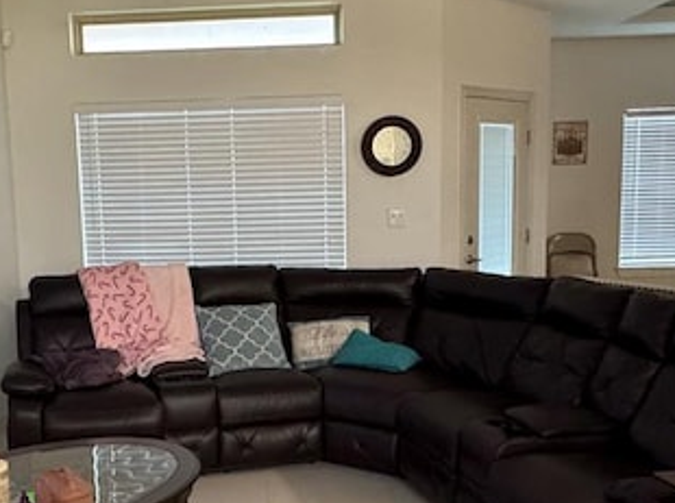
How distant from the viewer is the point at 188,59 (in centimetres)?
486

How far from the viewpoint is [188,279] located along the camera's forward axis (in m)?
4.45

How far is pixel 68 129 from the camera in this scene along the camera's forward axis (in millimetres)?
4814

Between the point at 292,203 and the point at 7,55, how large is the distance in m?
2.06

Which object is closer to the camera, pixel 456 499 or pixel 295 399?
pixel 456 499

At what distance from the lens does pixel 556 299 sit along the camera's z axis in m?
3.89

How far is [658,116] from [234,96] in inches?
162

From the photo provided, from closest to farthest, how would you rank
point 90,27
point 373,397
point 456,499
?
point 456,499
point 373,397
point 90,27

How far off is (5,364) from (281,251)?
1913mm

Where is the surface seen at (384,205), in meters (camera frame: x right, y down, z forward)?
(0.28, -0.29, 5.07)

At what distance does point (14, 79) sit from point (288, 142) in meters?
1.81

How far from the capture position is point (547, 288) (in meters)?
4.02

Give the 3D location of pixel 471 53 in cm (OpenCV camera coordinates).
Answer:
(84, -127, 522)

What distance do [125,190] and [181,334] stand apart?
3.91ft

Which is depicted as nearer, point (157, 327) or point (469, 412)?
point (469, 412)

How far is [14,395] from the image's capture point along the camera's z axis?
138 inches

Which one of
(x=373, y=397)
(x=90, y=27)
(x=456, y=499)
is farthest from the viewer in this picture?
(x=90, y=27)

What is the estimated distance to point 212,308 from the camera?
174 inches

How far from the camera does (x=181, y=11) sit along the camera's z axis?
15.9 ft

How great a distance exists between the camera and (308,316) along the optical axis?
4592mm

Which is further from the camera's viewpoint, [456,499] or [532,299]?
[532,299]

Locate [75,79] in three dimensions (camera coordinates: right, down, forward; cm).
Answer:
(-168, -110, 478)

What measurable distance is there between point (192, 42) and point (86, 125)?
34.1 inches
